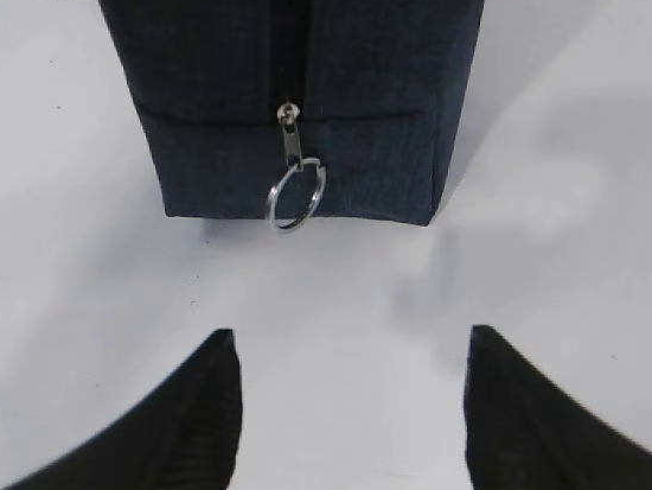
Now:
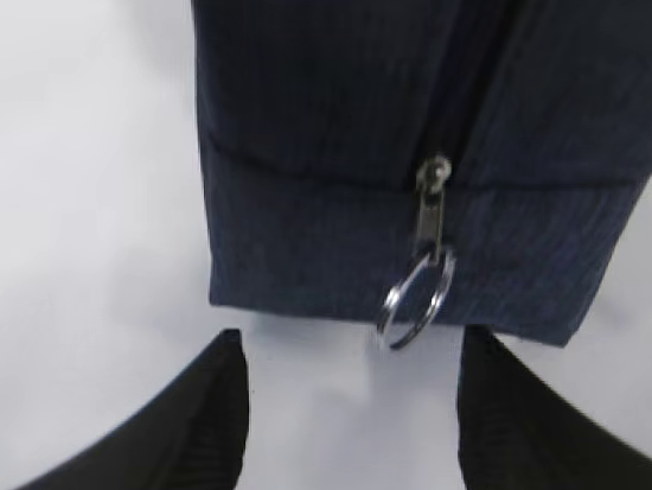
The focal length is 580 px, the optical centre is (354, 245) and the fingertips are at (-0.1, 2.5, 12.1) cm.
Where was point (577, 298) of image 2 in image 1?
[420, 189]
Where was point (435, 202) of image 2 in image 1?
[292, 130]
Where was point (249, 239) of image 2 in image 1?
[182, 168]
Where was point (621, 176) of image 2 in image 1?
[411, 108]
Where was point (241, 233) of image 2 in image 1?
[175, 164]
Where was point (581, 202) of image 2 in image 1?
[390, 126]
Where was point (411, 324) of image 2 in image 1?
[296, 212]
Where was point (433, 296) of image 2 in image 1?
[313, 194]
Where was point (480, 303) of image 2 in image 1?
[354, 198]
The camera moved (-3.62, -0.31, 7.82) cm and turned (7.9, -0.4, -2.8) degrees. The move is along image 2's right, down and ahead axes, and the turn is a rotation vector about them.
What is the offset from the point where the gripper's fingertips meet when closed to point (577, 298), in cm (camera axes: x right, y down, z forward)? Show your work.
Match in image 1: (420, 189)
Lens distortion: small
Corrected for the turn = (420, 189) rotated by (-7.9, 0.4, 2.8) degrees = (425, 272)
Parallax in x = 425 - 577 = -152 px
Pixels from centre = 425 - 354 = 71 px
Depth = (focal length × move right - pixels from centre × move ahead) / parallax = (580 × (-3.62) - 71 × 7.82) / (-152) = (-2099.6 - 555.22) / (-152) = -2654.82 / (-152) = 17.5 cm
Right of the camera = (x - centre x) × depth / focal length = (577 - 354) × 17.5 / 580 = 6.7 cm
Down from the camera = (y - centre y) × depth / focal length = (298 - 245) × 17.5 / 580 = 1.6 cm
From the fingertips = (right, down, depth) - fingertips = (6.7, 1.6, 17.5) - (-0.1, 2.5, 12.1) = (6.8, -0.9, 5.4) cm
Between the fingers? no
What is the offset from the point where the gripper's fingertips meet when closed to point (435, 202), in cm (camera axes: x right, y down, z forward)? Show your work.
Match in image 1: (292, 130)
Lens distortion: small
Corrected for the turn = (292, 130) rotated by (-7.9, 0.4, 2.8) degrees = (301, 209)
Parallax in x = 301 - 435 = -134 px
Pixels from centre = 301 - 354 = -53 px
Depth = (focal length × move right - pixels from centre × move ahead) / parallax = (580 × (-3.62) - (-53) × 7.82) / (-134) = (-2099.6 - (-414.46)) / (-134) = -1685.14 / (-134) = 12.6 cm
Right of the camera = (x - centre x) × depth / focal length = (435 - 354) × 12.6 / 580 = 1.8 cm
Down from the camera = (y - centre y) × depth / focal length = (202 - 245) × 12.6 / 580 = -0.9 cm
From the fingertips = (right, down, depth) - fingertips = (1.8, -0.9, 12.6) - (-0.1, 2.5, 12.1) = (1.9, -3.4, 0.5) cm
Between the fingers? no
